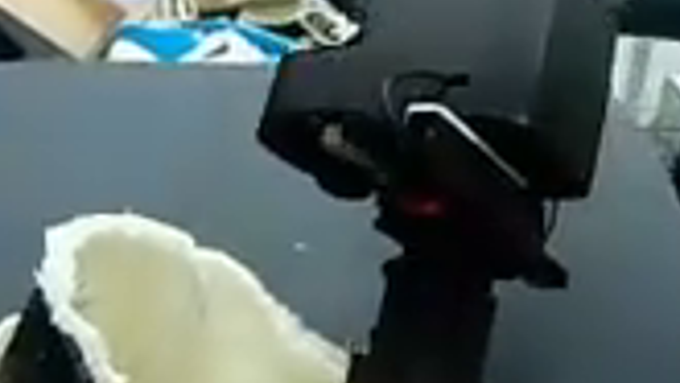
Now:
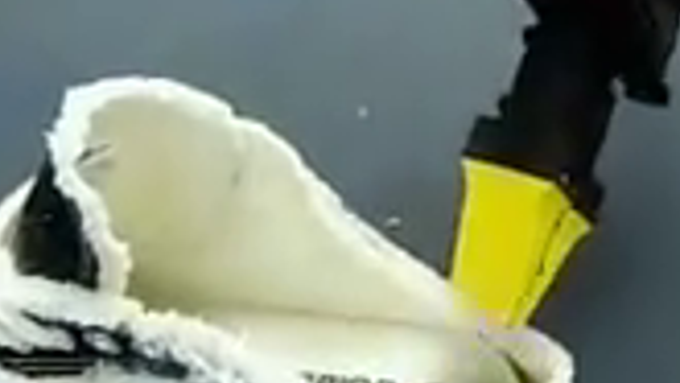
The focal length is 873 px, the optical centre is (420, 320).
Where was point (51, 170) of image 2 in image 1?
[43, 309]
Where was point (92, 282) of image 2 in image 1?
out of view
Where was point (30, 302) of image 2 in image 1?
out of view
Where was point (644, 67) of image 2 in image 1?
moved
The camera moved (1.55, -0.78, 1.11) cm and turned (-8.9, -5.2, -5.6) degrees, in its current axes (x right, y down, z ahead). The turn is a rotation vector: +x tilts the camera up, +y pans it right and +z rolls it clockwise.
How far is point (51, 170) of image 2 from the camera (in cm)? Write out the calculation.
Same point in image 1: (43, 309)
Lens distortion: too large to triangulate
Depth by eye: about 19.3 cm
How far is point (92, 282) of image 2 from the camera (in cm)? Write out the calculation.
Same point in image 1: out of view, so can't triangulate
Depth by eye: about 20.8 cm
